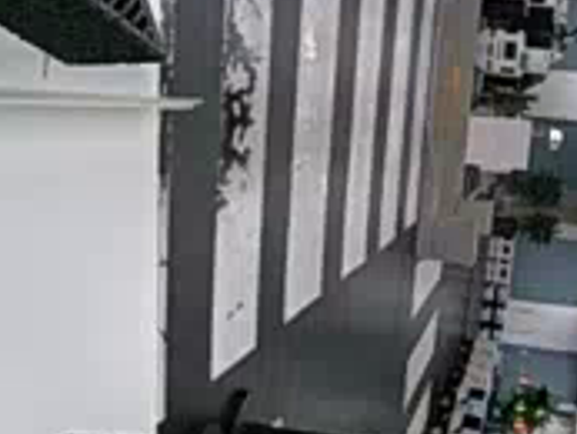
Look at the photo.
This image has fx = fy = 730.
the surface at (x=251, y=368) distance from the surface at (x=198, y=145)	1061 mm
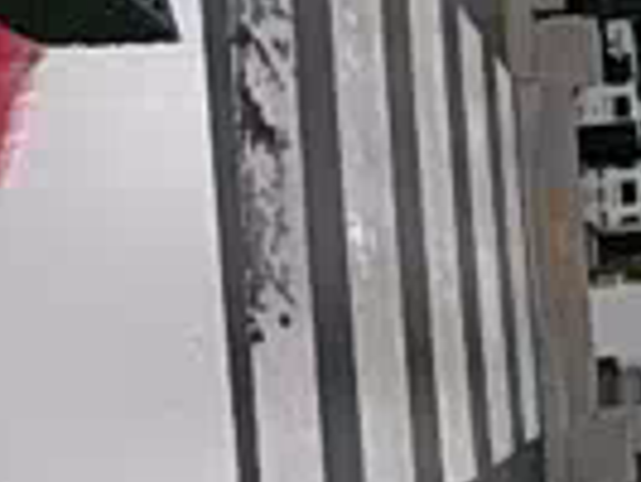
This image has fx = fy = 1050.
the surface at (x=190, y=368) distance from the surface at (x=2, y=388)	154 mm
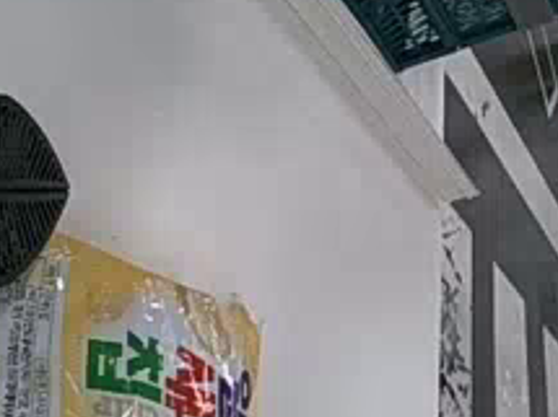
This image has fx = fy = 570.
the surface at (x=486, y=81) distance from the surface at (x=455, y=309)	1912 mm
